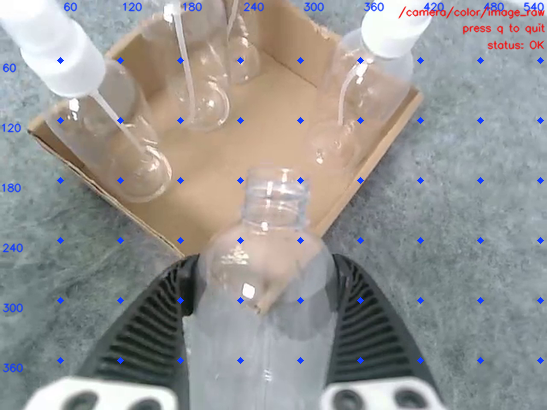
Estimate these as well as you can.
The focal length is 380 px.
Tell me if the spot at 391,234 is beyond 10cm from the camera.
yes
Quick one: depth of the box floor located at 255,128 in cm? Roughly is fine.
Roughly 27cm.
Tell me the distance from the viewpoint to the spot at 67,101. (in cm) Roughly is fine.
15cm from the camera.
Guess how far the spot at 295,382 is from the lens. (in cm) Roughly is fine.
Close to 12cm.
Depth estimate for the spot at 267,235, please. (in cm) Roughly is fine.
Estimated at 12cm.
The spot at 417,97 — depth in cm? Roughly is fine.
Somewhere near 22cm.
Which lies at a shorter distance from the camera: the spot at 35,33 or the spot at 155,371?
The spot at 155,371 is closest.
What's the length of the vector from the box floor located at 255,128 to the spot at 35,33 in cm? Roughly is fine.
Approximately 16cm.
